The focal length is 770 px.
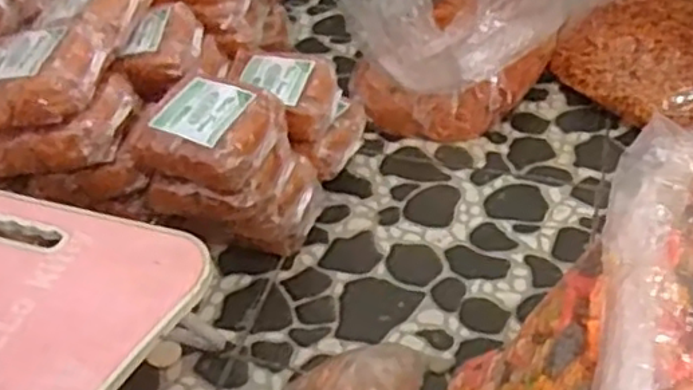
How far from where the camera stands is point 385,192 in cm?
109.8

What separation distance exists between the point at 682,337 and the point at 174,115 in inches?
24.19

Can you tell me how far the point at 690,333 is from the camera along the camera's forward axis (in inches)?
18.72

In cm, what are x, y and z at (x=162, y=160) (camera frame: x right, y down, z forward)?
(-20.2, -3.8, 89.2)

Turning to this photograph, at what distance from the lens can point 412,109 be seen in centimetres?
114.6

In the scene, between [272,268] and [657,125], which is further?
[272,268]

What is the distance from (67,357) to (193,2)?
0.563 metres

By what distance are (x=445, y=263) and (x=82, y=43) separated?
0.506m

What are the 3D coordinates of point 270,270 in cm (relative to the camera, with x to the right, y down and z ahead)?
(-9.5, 9.7, 100.8)

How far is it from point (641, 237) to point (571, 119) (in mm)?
669

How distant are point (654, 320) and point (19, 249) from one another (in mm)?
558

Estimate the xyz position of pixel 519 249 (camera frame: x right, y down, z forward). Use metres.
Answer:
(0.230, 0.073, 1.001)

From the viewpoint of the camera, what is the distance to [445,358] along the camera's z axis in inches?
34.94

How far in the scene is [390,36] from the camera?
1129mm

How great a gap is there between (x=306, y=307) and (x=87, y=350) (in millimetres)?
357

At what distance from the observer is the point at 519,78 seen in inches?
44.81

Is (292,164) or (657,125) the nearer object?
(657,125)

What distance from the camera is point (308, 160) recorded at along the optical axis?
100.5 centimetres

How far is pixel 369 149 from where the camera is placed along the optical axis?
1.156 meters

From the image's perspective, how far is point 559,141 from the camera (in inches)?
44.86
